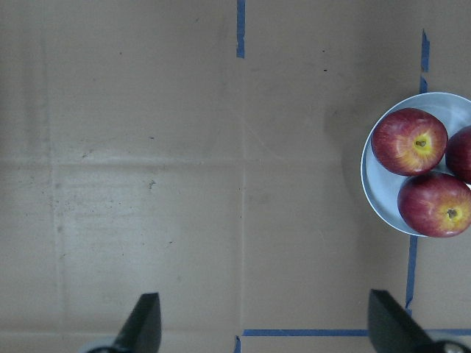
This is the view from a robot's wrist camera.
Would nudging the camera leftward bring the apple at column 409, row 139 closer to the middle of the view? no
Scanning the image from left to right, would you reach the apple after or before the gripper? after
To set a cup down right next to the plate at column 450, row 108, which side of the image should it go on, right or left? right
